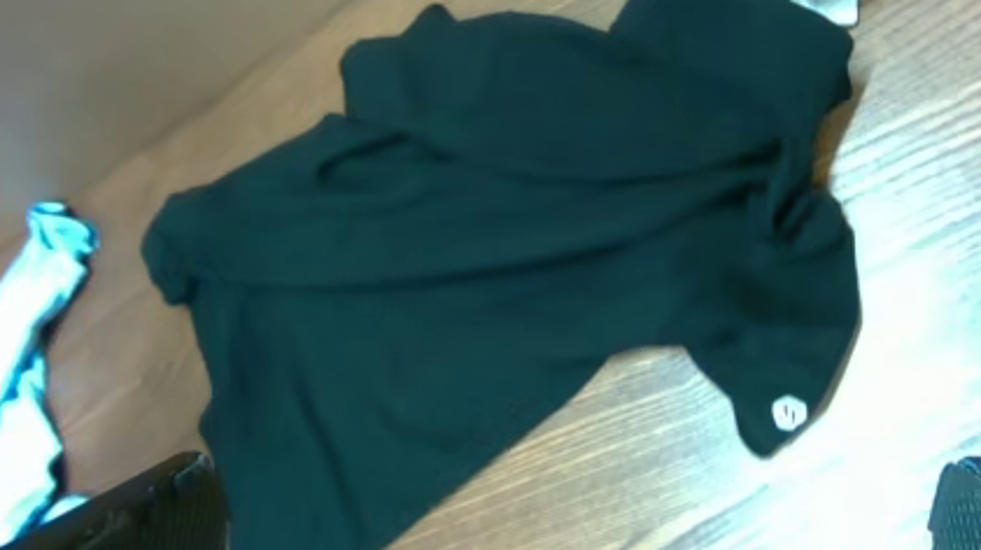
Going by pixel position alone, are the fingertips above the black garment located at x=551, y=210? no
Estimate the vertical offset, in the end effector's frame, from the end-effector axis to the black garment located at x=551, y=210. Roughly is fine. down 6 inches
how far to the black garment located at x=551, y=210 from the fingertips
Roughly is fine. about 17 inches
